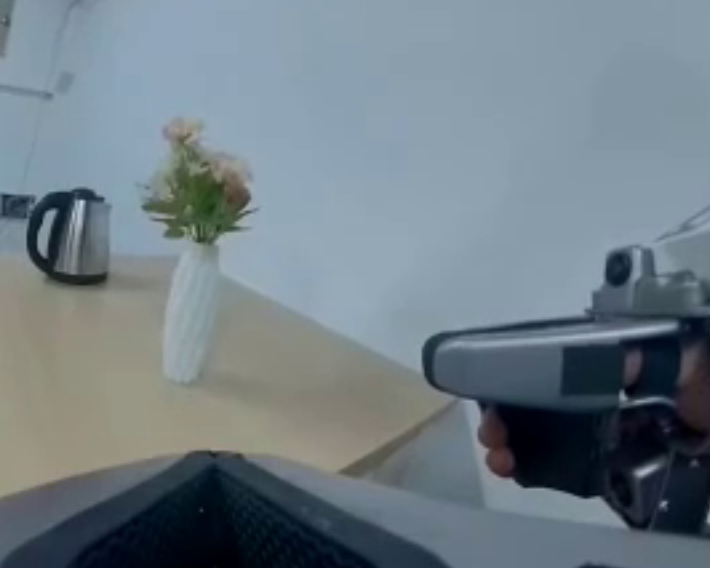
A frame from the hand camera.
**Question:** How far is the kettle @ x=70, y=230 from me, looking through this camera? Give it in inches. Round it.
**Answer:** 28 in

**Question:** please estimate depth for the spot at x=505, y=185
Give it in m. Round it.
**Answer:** 0.74 m

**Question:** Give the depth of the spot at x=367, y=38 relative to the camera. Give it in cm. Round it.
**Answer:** 87 cm

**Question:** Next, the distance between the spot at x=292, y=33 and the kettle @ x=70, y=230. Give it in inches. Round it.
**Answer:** 31 in

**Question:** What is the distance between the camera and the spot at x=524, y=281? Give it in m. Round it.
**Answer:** 0.73 m

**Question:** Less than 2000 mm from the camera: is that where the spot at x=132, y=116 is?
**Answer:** Yes

